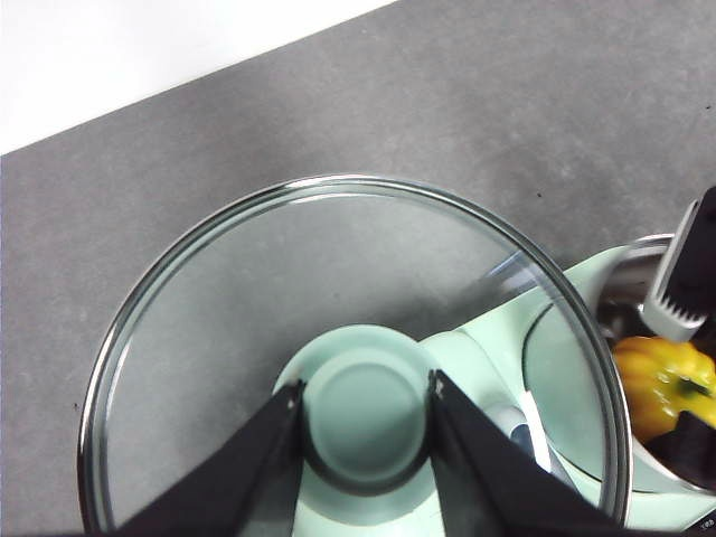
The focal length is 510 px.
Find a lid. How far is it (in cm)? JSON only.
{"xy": [244, 310], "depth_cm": 44.1}
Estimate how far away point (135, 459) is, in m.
0.398
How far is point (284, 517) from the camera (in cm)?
10.1
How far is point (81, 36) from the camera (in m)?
0.445
